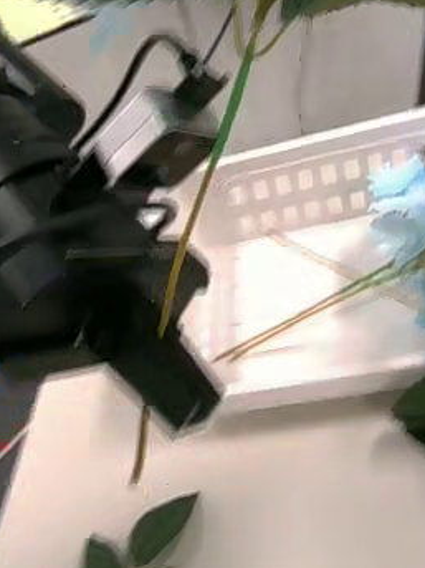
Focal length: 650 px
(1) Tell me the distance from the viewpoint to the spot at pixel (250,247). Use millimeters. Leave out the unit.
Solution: 750
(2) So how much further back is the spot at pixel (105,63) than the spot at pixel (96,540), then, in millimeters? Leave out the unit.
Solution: 1655
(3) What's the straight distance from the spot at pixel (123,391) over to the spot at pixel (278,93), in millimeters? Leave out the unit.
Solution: 1662
